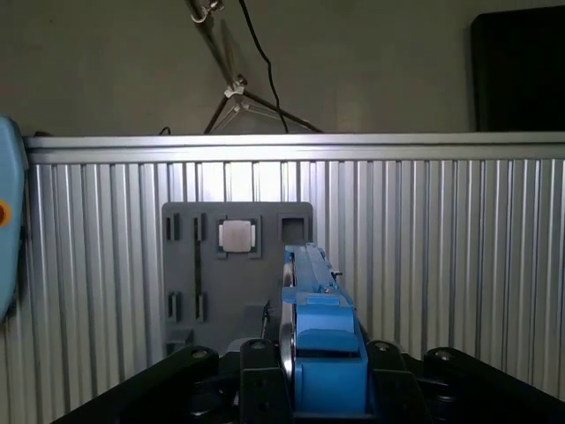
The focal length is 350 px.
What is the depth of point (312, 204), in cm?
49.3
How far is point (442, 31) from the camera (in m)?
1.33
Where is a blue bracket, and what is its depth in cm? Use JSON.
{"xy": [332, 361], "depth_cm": 10.7}
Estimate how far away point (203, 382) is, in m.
0.10
